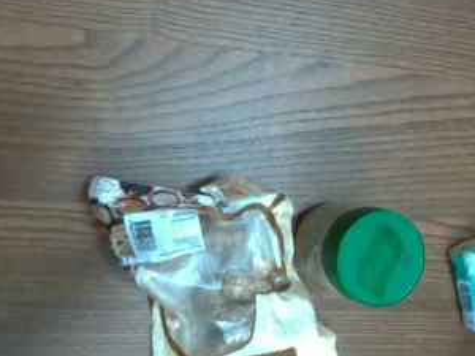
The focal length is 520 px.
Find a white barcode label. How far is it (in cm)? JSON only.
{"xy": [162, 230], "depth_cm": 34.6}
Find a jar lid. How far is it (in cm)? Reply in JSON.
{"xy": [372, 246], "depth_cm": 34.1}
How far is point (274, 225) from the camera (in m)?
0.380
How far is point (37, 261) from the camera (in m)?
0.369
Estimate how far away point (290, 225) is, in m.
0.391
